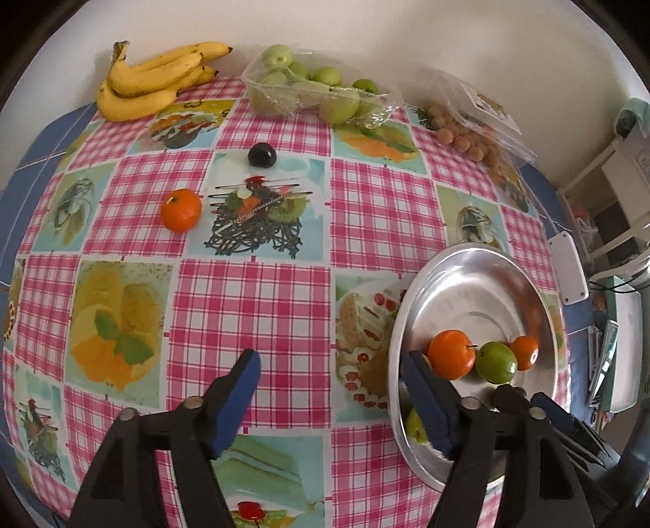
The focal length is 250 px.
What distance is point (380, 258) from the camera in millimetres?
214

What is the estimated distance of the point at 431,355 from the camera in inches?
6.89

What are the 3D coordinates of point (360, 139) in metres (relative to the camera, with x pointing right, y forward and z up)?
(0.037, 0.260, 0.175)

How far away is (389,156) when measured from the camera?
25.9 centimetres

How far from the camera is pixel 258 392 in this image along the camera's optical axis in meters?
0.160

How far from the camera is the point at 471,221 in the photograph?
0.851ft

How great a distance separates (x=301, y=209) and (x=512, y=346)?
0.252 m

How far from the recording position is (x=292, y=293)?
188mm

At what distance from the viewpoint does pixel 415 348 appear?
0.629 ft

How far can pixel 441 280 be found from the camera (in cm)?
20.9

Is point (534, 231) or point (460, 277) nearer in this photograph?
point (460, 277)

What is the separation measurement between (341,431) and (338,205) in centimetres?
19.2

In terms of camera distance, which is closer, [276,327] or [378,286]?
[276,327]

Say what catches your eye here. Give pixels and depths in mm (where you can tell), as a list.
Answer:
- checked tablecloth [252,309]: 178 mm
- dark plum [262,155]: 201 mm
- loose tangerine [181,210]: 162 mm
- bananas [150,87]

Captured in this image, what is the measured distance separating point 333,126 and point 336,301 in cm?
21.7

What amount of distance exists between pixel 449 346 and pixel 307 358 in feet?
0.350

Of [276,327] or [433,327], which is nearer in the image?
[276,327]

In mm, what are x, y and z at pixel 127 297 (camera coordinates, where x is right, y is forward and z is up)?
(-166, 156, -10)
